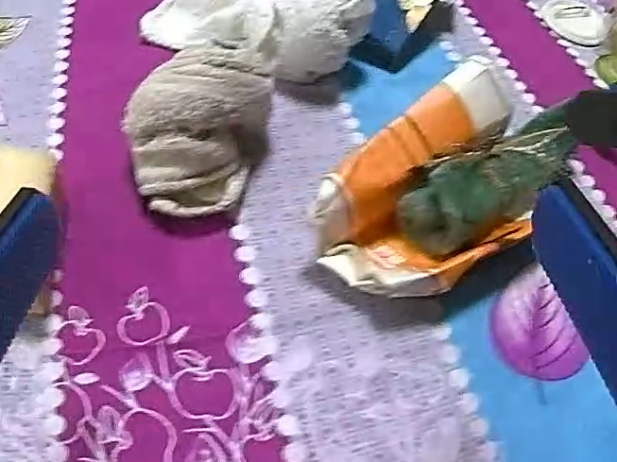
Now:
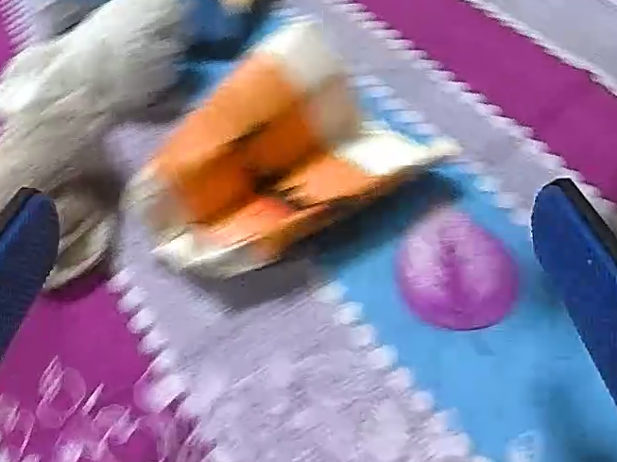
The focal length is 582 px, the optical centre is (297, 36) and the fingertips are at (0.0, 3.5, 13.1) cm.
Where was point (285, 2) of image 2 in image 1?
[452, 36]
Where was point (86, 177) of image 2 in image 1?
[240, 129]
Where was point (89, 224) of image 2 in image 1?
[227, 172]
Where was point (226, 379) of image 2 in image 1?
[315, 355]
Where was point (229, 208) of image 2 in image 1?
[390, 226]
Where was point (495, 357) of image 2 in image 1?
[550, 410]
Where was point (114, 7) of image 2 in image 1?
out of view
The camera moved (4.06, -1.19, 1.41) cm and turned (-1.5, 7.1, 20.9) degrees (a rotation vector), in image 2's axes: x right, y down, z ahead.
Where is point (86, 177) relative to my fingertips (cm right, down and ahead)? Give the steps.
Match in image 1: (240, 129)
Lens distortion: too large to triangulate
Estimated depth ≈ 20.1 cm
Right of the camera ≈ -7.8 cm
Down from the camera ≈ 5.2 cm
Offset = (right, down, depth) - fingertips = (-7.8, 5.2, 20.1) - (0.0, 3.5, 13.1) = (-7.8, 1.7, 7.0) cm
Is that point where the fingertips would close? no
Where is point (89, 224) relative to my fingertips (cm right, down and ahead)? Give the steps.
Match in image 1: (227, 172)
Lens distortion: too large to triangulate
Estimated depth ≈ 18.4 cm
Right of the camera ≈ -7.2 cm
Down from the camera ≈ 6.5 cm
Offset = (right, down, depth) - fingertips = (-7.2, 6.5, 18.4) - (0.0, 3.5, 13.1) = (-7.2, 3.0, 5.3) cm
Is that point where the fingertips would close? no
